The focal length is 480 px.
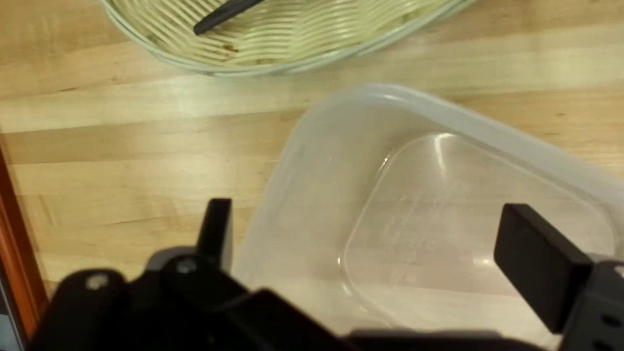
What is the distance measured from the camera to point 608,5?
21.0 centimetres

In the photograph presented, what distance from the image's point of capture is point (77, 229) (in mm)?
374

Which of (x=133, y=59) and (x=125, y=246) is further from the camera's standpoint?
(x=125, y=246)

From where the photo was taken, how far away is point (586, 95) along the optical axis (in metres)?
0.224

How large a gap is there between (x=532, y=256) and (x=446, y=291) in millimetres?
139

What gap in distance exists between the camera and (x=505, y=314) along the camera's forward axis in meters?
0.269

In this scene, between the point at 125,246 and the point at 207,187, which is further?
the point at 125,246

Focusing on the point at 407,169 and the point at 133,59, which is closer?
the point at 407,169

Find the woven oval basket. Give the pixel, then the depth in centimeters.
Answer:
[345,24], 22.3 centimeters

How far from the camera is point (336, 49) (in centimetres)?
20.7

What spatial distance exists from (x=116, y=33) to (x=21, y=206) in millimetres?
190

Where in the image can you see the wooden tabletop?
[120,181]

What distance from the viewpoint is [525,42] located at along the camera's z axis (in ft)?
0.737

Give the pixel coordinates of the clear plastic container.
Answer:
(430, 214)

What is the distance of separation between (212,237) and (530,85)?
0.568ft

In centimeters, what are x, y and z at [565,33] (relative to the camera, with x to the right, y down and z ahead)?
(11.0, -6.2, 21.9)

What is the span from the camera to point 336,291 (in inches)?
11.91

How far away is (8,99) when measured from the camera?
1.177ft

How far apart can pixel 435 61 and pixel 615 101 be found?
78mm

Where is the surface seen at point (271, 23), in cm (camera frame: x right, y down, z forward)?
(-2.0, -7.5, 23.5)
